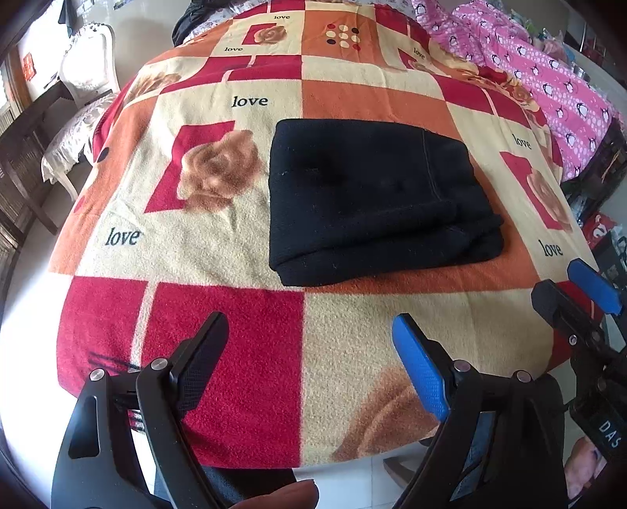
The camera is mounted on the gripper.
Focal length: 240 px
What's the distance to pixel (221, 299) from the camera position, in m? 0.174 m from the camera.
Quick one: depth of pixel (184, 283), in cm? Somewhere near 18.0 cm.
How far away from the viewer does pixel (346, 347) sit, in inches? Depth: 6.3 in.
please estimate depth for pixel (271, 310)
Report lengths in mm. Depth: 172 mm.
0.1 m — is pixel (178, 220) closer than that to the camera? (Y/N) N.
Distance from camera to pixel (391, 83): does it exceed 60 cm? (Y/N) N.
